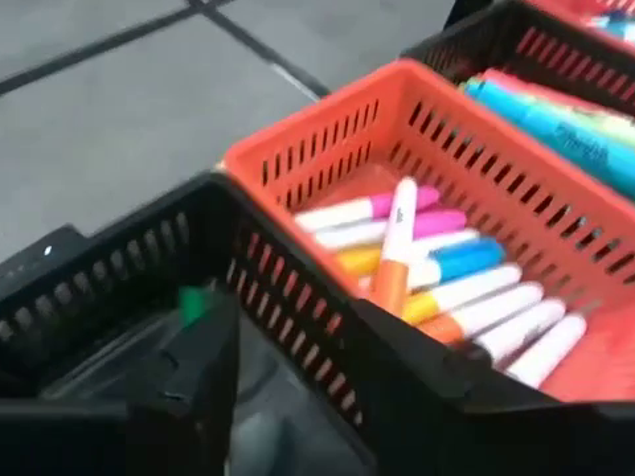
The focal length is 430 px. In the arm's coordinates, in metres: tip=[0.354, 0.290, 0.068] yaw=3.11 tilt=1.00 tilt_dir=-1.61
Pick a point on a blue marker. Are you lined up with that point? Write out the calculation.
Blue marker: at (627, 169)
Spot straight below the gripper: (278, 401)
Offset right in the image ≈ 0.163 m
Offset up in the image ≈ 0.095 m
Image right, in the arm's axes = (cos(yaw), sin(yaw)) = (cos(3.11), sin(3.11)) = (-1.000, 0.032)
Image up, in the arm's axes = (-sin(yaw), cos(yaw)) = (-0.032, -1.000)
Move = offset right * image right + offset up * image up = 0.163 * (-1.000, 0.032) + 0.095 * (-0.032, -1.000) = (-0.166, -0.090) m
Target = tip + move = (0.354, 0.290) + (-0.166, -0.090) = (0.188, 0.200) m
Length of the move = sqrt((-0.166)^2 + (-0.090)^2) = 0.189 m
Lined up (within 0.02 m)? 0.189 >= 0.02, so no
